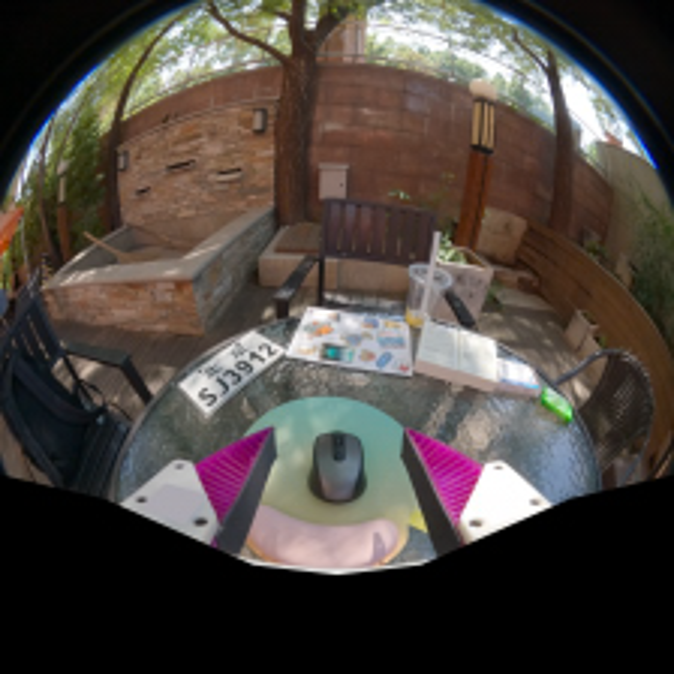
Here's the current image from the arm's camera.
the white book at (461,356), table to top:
32 millimetres.
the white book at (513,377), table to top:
20 millimetres.
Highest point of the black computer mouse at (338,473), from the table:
39 millimetres.
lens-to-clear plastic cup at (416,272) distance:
493 millimetres.
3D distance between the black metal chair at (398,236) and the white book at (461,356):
763 millimetres.
